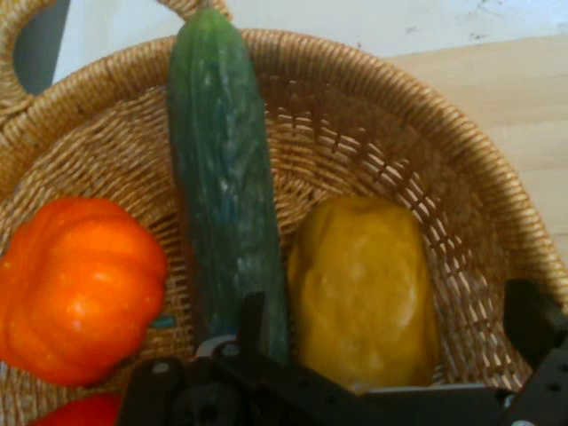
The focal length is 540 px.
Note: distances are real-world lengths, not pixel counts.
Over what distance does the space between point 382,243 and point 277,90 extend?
0.272ft

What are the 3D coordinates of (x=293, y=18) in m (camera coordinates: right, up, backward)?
(0.005, 0.116, -0.321)

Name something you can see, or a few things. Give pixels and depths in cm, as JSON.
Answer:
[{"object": "orange pepper", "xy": [74, 284], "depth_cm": 20.5}]

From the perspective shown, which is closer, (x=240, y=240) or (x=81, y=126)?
(x=240, y=240)

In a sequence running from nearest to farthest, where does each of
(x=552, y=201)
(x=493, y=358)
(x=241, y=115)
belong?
(x=241, y=115) → (x=493, y=358) → (x=552, y=201)

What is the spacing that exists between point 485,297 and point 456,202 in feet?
0.13

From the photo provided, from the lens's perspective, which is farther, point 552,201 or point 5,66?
point 552,201

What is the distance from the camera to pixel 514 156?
266 mm

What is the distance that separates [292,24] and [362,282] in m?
0.18

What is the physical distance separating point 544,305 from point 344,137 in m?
0.12

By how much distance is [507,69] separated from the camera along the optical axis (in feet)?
0.92

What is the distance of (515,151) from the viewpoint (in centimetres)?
26.7

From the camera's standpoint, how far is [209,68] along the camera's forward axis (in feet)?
0.62

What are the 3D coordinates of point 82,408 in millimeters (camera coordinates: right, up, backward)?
(-79, -77, -212)

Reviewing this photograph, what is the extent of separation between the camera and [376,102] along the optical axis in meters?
0.21

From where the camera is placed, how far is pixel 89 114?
239 millimetres

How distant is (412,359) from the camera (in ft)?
0.64

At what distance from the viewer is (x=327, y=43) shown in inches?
8.22
